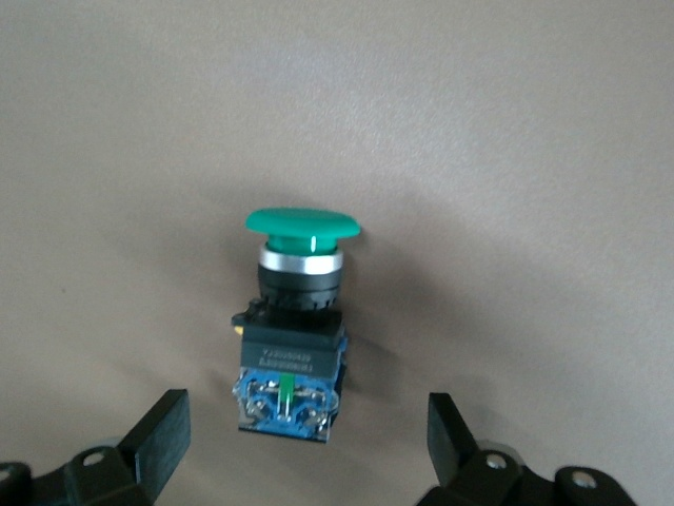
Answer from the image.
| wrist-cam fingertip alignment to the green cap | 0.2 centimetres to the left, 7.1 centimetres up. |
| the green cap camera distance | 12.9 centimetres. |
